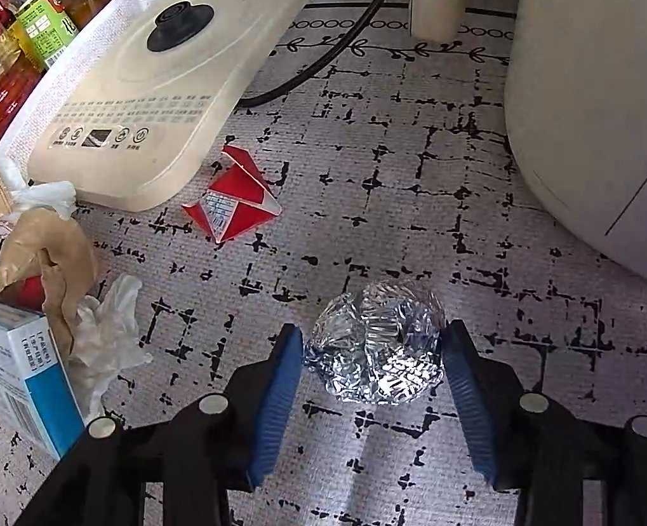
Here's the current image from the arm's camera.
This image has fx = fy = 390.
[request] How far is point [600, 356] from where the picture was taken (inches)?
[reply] 4.8
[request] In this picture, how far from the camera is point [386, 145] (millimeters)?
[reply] 186
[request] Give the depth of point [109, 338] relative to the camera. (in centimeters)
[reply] 15.9
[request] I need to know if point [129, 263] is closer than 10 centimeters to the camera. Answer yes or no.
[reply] No.
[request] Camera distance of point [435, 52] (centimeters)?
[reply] 20.8
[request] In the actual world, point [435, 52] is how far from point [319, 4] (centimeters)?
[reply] 11.8
